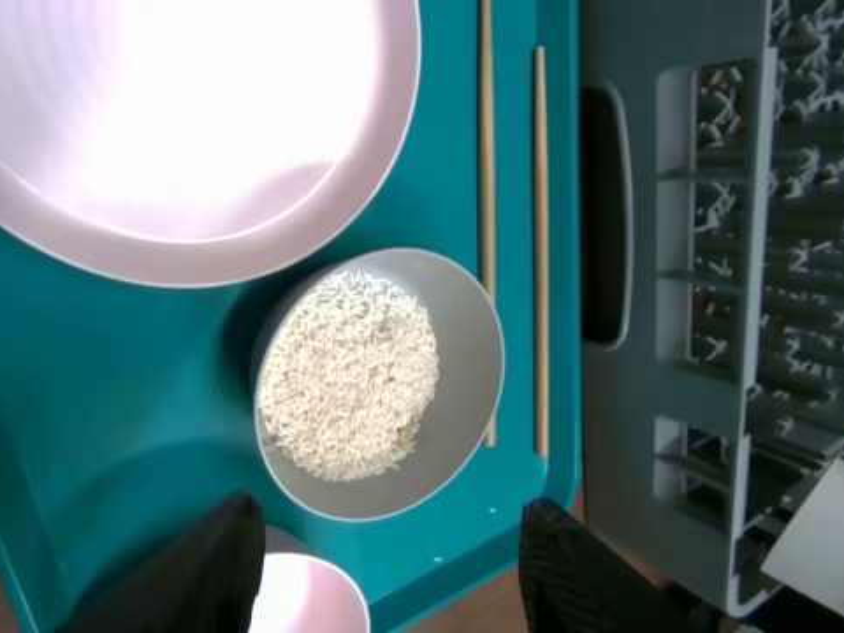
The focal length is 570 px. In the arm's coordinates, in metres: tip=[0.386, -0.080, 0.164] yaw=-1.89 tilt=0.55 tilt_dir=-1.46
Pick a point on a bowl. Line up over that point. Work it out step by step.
Bowl: at (375, 498)
Spot straight below the gripper: (194, 313)
Error right in the image ≈ 0.067 m
Error up in the image ≈ -0.087 m
Image right, in the arm's axes = (cos(yaw), sin(yaw)) = (cos(-1.89), sin(-1.89)) = (-0.314, -0.949)
Image up, in the arm's axes = (-sin(yaw), cos(yaw)) = (0.949, -0.314)
Move = error right × image right + error up × image up = 0.067 × (-0.314, -0.949) + (-0.087) × (0.949, -0.314) = (-0.104, -0.036) m
New position = tip + move = (0.386, -0.080) + (-0.104, -0.036) = (0.282, -0.116) m
Distance to move = √((-0.104)² + (-0.036)²) = 0.110 m
Lined up already (within 0.02 m)? 0.110 ≥ 0.02, so no
